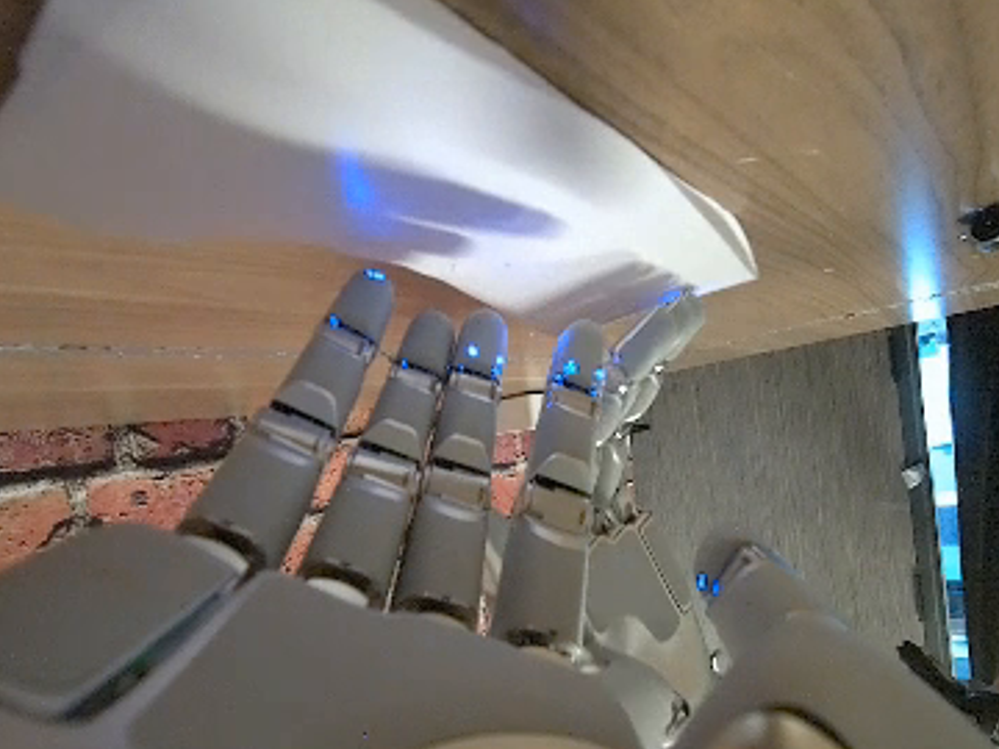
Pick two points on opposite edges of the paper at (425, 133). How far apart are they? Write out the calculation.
Physical size ≈ 15.5 cm
Edge pixels: (25, 47), (698, 192)
Size in the image = √((698 - 25)² + (192 - 47)²) = 688 px
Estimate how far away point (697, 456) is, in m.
2.10
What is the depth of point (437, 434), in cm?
12.9
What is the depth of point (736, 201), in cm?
19.8
